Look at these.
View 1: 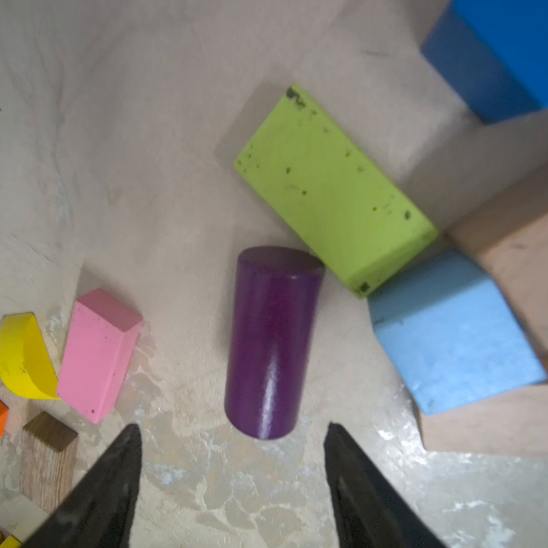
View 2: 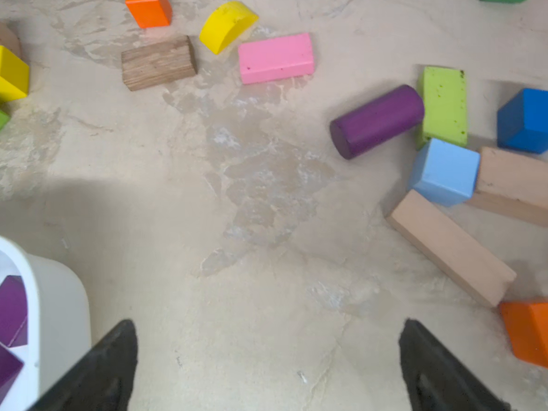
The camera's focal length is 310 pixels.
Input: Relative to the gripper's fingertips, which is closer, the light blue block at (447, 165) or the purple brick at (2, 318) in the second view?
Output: the light blue block
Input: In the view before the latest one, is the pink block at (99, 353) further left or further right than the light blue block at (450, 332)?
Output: left
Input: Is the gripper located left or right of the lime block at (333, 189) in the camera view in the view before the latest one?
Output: left
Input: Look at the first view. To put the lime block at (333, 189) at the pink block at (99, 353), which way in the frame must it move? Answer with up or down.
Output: down
